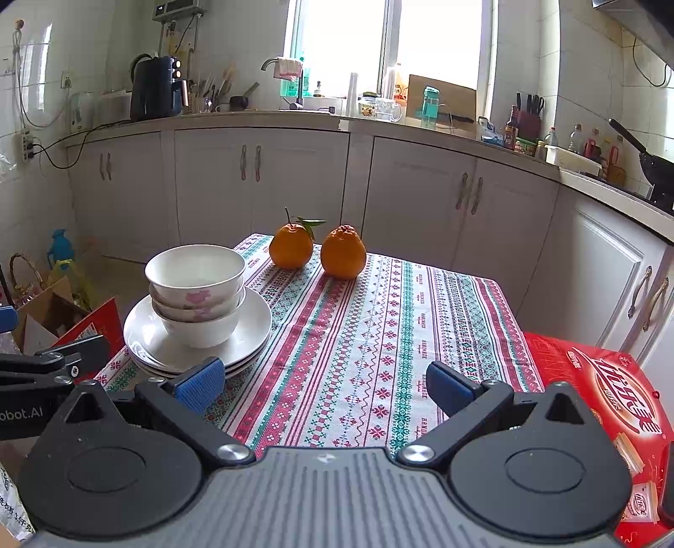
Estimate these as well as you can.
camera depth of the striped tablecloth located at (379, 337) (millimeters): 428
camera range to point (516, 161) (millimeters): 909
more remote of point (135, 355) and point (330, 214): point (330, 214)
